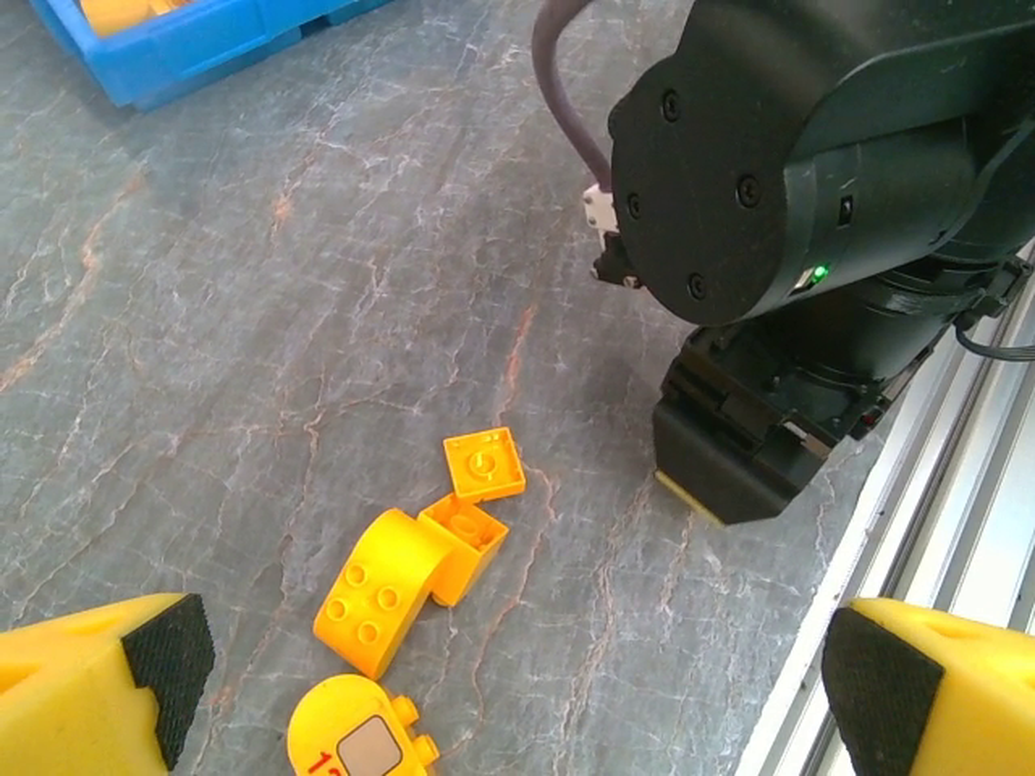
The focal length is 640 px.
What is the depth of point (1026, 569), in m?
0.287
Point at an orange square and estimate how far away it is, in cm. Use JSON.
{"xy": [482, 461], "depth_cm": 29.7}
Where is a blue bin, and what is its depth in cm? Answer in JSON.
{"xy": [185, 49], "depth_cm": 39.9}
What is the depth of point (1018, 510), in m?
0.301
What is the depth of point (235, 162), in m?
0.406
